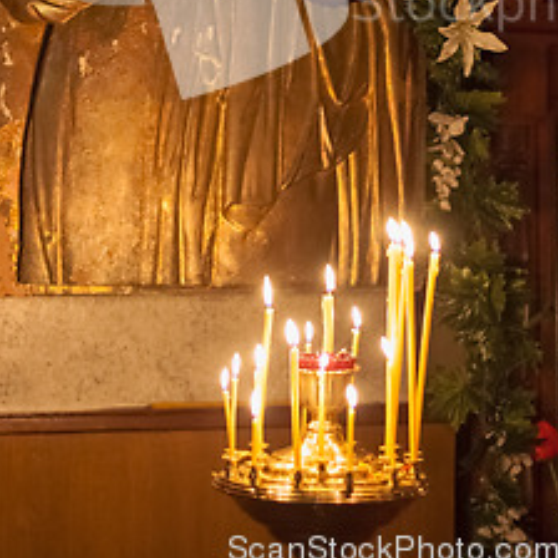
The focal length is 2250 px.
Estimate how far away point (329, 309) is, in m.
4.17
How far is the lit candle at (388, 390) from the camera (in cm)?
405.9
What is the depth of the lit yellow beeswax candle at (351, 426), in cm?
392.4
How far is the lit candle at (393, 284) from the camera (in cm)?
421.9
